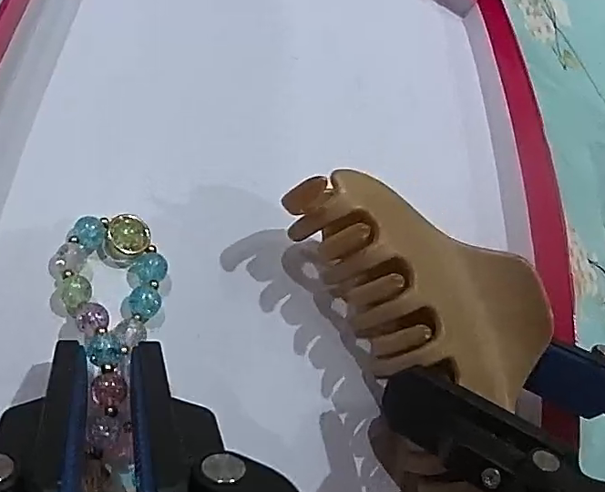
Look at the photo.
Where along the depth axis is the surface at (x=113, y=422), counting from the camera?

11.9 centimeters

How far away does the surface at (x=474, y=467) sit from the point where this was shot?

12.1 centimeters

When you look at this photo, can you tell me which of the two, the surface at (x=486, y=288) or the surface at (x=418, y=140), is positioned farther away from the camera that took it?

the surface at (x=418, y=140)

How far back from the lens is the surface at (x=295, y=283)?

16.8 centimeters

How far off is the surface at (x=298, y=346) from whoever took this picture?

16.0 centimeters

